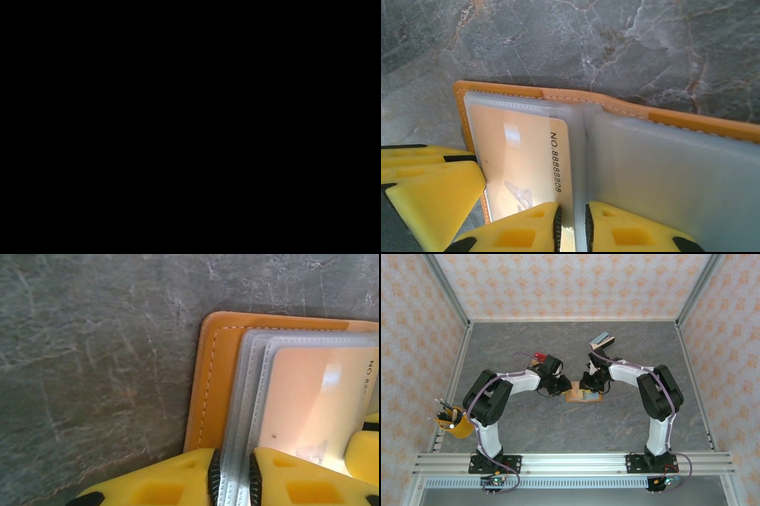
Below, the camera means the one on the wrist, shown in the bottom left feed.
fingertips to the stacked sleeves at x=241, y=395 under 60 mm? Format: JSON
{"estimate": true}

